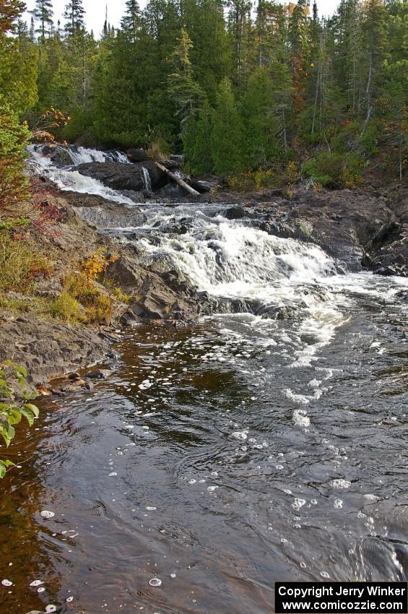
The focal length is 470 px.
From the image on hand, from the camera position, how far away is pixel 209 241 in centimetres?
1574

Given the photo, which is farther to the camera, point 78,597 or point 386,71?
point 386,71

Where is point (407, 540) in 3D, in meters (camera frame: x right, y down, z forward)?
(1.76, 2.02, 4.05)

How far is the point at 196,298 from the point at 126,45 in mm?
37324

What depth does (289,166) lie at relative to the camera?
3006 centimetres

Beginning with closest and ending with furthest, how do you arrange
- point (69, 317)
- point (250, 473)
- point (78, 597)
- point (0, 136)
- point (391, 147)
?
point (78, 597)
point (250, 473)
point (0, 136)
point (69, 317)
point (391, 147)

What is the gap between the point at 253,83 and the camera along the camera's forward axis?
3259 centimetres

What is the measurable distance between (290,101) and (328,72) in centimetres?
496

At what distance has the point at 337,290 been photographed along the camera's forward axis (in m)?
14.6

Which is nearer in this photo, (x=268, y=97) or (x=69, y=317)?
(x=69, y=317)

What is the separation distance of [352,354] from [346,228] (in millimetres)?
12019

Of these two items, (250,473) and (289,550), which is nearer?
(289,550)

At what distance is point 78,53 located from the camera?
2323 inches

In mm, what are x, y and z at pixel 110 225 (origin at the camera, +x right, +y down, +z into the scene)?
(-3715, -3269, 18672)

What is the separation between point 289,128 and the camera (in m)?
33.5

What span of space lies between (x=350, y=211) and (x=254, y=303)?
10749mm

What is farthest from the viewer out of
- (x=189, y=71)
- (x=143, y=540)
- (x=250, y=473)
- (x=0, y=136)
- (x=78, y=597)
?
(x=189, y=71)

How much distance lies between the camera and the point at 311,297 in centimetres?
1295

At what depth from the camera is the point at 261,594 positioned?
351cm

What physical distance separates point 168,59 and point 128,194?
18.9 metres

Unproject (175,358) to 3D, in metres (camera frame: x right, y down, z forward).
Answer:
(-0.51, 0.93, 8.45)

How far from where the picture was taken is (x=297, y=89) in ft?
116

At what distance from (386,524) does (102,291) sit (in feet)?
26.0
